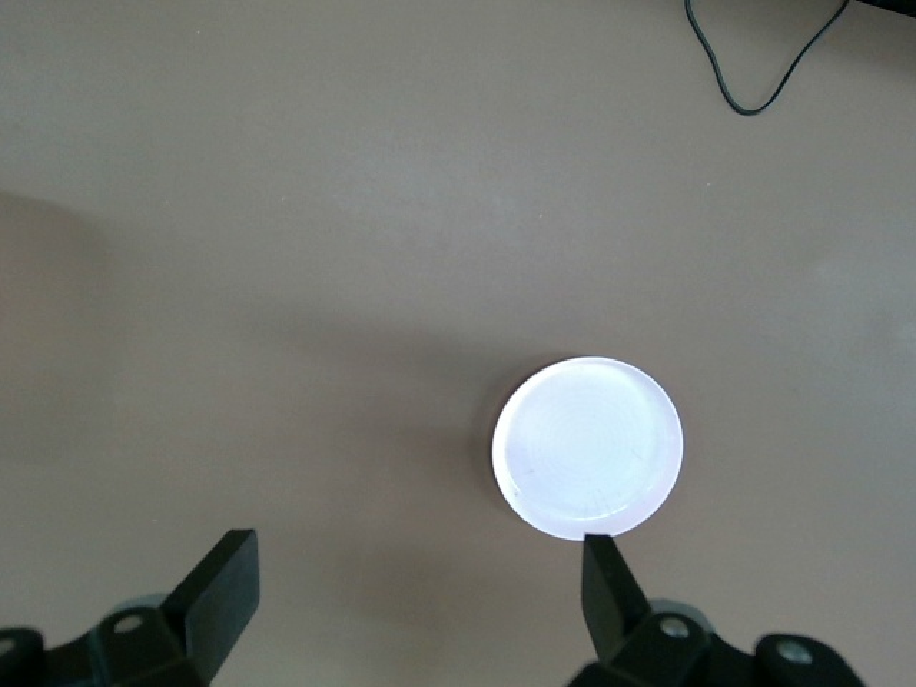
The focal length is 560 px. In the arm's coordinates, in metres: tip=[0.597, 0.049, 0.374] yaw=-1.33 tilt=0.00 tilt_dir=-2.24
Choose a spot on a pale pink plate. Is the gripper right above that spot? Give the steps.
Pale pink plate: pixel (587, 450)
Spot straight below the gripper: (446, 361)
Offset right in the picture ≈ 0.138 m
Offset up in the picture ≈ -0.091 m
Picture right, in the arm's axes = (cos(yaw), sin(yaw)) = (cos(-1.33), sin(-1.33)) = (0.238, -0.971)
Picture up, in the arm's axes = (-sin(yaw), cos(yaw)) = (0.971, 0.238)
Move = offset right × picture right + offset up × picture up = 0.138 × (0.238, -0.971) + (-0.091) × (0.971, 0.238) = (-0.056, -0.156) m
Goal = tip + move = (0.597, 0.049) + (-0.056, -0.156) = (0.541, -0.107) m
Length of the move = √((-0.056)² + (-0.156)²) = 0.166 m
Lined up (within 0.02 m)? 0.166 ≥ 0.02, so no
